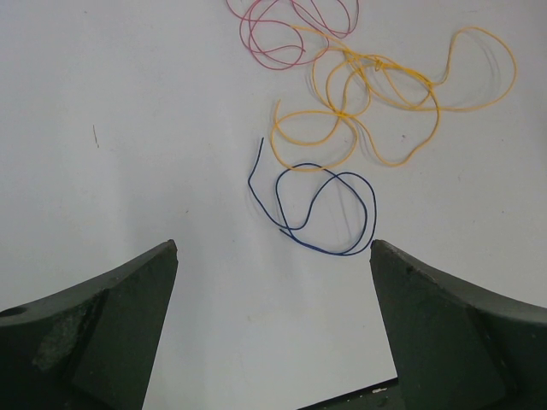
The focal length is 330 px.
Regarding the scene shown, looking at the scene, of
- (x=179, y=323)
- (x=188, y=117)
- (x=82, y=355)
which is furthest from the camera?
(x=188, y=117)

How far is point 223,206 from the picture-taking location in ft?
1.138

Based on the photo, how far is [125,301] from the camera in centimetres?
9.9

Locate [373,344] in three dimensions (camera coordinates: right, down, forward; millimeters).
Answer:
(100, 141, 342)

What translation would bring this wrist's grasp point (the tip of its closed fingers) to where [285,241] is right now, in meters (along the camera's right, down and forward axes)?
(0.012, 0.017, 0.199)

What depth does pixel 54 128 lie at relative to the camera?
1.115 ft

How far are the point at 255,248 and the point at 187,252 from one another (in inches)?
2.71

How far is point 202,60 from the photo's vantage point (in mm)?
371

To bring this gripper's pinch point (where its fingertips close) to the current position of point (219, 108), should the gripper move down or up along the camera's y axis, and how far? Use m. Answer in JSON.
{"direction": "up", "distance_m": 0.126}

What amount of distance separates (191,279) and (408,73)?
1.128 ft

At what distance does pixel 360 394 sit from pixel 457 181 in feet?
0.840

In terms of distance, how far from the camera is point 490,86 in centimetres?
40.9

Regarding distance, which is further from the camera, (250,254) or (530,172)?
(530,172)

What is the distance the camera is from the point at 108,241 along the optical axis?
328 mm

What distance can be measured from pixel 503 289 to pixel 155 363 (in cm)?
37.6

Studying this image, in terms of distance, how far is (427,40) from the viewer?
409mm

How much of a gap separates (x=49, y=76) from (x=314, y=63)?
0.944 feet

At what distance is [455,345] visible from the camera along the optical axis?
0.262ft

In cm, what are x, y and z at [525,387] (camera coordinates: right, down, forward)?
(4.6, 3.3, 6.1)

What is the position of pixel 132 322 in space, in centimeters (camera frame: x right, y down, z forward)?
(-4.5, 3.6, 10.4)

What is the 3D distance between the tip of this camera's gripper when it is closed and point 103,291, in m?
0.075

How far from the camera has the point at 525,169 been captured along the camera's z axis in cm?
39.5

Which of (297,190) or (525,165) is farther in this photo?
(525,165)

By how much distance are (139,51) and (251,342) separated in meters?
0.331

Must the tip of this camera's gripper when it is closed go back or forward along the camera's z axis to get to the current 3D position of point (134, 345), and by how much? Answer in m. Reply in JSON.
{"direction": "back", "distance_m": 0.044}

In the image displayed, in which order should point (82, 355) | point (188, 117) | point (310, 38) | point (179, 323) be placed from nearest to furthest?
1. point (82, 355)
2. point (179, 323)
3. point (188, 117)
4. point (310, 38)
